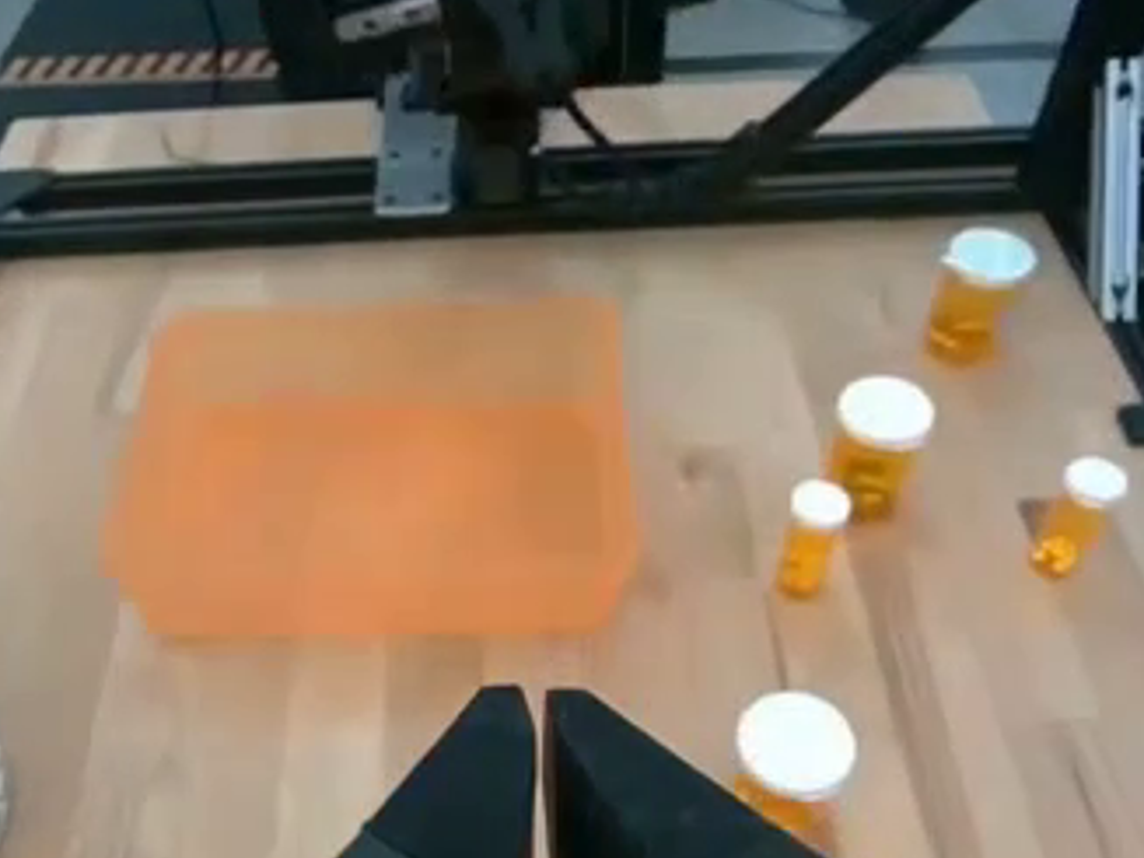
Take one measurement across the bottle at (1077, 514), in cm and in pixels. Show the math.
Physical span ≈ 6.6 cm
Edge pixels: (1047, 576), (1105, 460)
Apparent span = √((1105 − 1047)² + (576 − 460)²) = 130 px
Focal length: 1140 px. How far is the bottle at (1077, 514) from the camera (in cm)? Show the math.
Depth = focal length × physical span / apparent span = 1140 × 6.6 / 130 = 57.9 cm
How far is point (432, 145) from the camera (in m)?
0.80
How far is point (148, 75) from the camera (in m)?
2.68
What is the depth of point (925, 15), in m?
0.66
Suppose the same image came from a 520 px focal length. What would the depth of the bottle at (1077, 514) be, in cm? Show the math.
Depth = focal length × physical span / apparent span = 520 × 6.6 / 130 = 26.4 cm
